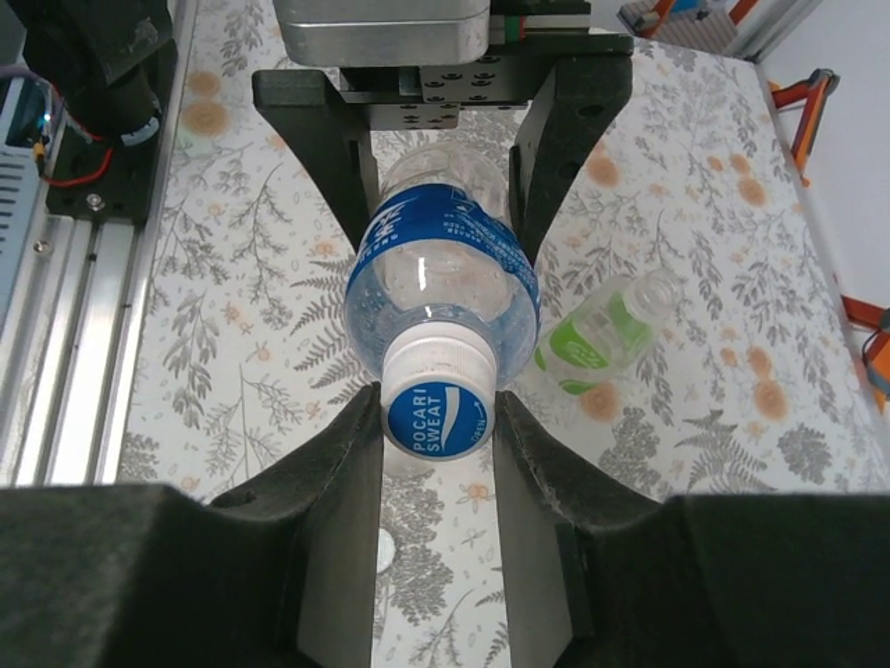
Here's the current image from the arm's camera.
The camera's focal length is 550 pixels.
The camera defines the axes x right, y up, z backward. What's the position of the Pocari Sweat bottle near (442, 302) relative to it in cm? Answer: (-0.1, 0.8, -15.3)
